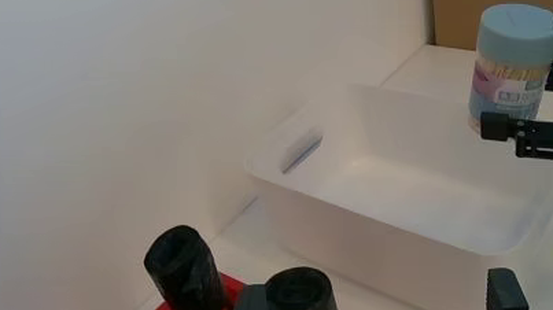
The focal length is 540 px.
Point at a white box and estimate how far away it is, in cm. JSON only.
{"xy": [382, 187], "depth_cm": 66.8}
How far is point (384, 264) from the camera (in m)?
0.492
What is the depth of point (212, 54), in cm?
58.5
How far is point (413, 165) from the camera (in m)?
0.665
